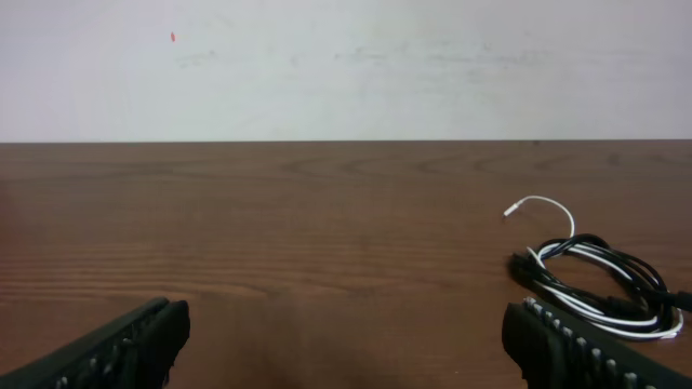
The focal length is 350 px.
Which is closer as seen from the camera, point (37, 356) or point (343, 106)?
point (37, 356)

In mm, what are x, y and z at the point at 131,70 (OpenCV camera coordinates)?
(-335, -192, 537)

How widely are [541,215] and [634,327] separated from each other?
0.584 feet

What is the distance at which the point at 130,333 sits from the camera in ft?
0.250

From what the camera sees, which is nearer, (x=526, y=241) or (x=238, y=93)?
(x=526, y=241)

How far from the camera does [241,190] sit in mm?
468

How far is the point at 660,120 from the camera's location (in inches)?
25.49

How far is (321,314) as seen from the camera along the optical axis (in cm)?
30.0

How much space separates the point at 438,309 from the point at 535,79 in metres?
0.473

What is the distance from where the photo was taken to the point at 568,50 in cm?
57.0

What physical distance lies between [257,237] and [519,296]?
27.0cm

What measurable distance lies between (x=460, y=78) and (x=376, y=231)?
1.089 ft

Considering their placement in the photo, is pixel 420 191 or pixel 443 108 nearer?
pixel 420 191

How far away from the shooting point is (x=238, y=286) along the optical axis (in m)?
0.324

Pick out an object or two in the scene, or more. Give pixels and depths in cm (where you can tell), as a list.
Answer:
- coil (594, 286)
- pale wall (346, 66): 55.6 cm

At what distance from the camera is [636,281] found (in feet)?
1.053

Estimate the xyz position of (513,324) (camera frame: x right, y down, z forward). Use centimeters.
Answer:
(4.7, 3.7, 9.9)

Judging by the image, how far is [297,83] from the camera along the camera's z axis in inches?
22.21
